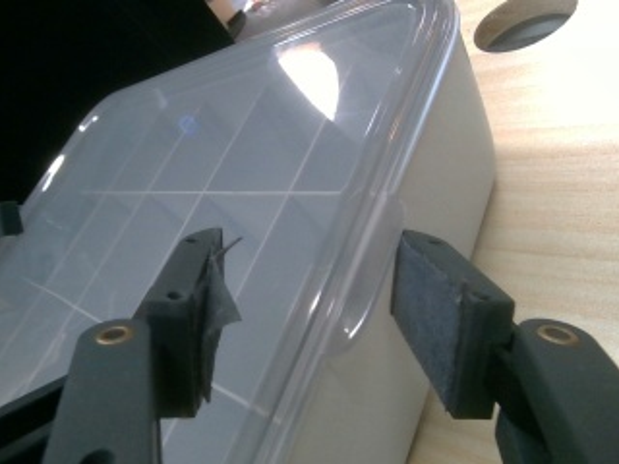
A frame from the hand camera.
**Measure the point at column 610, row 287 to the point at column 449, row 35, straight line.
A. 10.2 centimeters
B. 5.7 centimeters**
A

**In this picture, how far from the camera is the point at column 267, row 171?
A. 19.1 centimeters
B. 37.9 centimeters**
A

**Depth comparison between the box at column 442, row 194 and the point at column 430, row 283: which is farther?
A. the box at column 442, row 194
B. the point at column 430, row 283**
A

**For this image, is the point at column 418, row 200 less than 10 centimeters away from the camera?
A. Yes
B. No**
B

